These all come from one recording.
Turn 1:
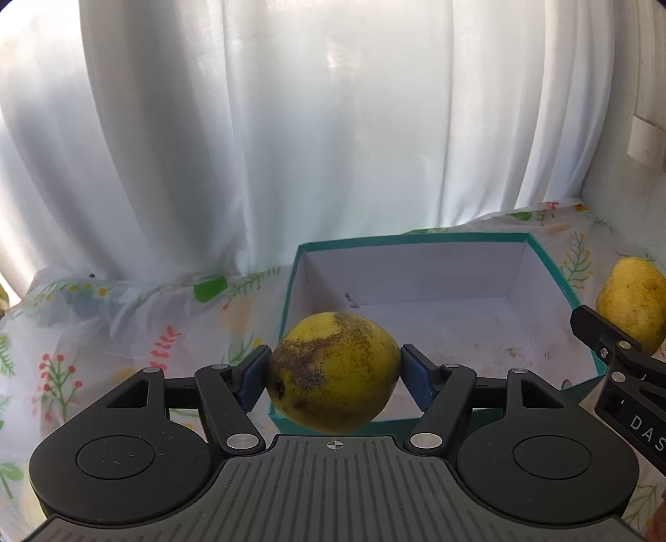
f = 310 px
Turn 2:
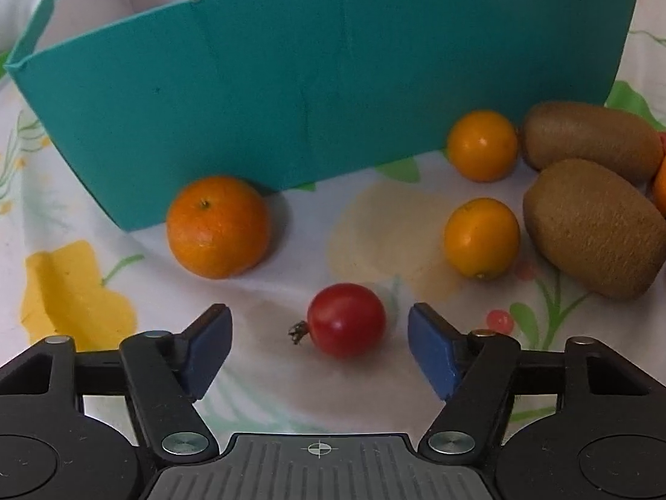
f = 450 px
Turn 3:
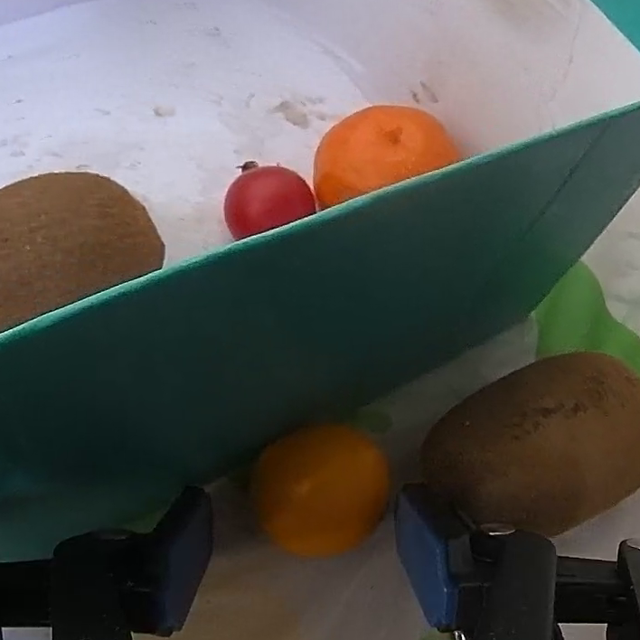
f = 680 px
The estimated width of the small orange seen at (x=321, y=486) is 34 mm.
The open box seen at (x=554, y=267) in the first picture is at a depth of 279 mm.
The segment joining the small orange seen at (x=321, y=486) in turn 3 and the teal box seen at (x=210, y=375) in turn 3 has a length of 58 mm.
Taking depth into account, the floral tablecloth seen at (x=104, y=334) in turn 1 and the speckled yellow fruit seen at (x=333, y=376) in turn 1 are 427 mm apart.
